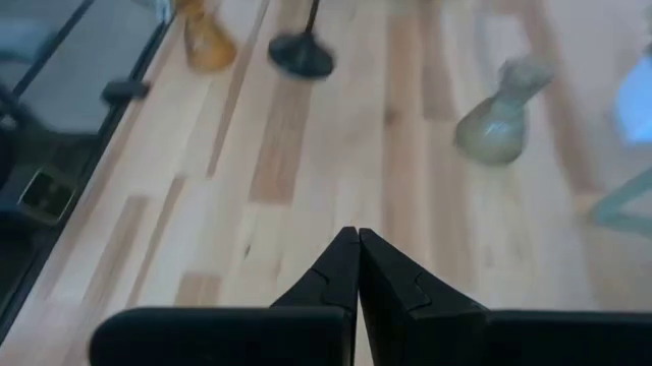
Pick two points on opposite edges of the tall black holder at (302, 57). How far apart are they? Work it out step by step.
True span ≈ 6.5 cm
Opposite edges: (268, 51), (315, 39)
Span in pixels = √((315 − 268)² + (51 − 39)²) = 49 px
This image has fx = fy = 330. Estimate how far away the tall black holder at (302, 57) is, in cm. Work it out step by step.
Distance from the camera = focal length × true span / span in pixels = 330 × 6.5 / 49 = 43.8 cm
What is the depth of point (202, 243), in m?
0.314
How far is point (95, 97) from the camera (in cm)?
42.9
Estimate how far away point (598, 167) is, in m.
0.319
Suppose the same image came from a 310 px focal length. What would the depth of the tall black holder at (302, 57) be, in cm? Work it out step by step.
Distance from the camera = focal length × true span / span in pixels = 310 × 6.5 / 49 = 41.1 cm
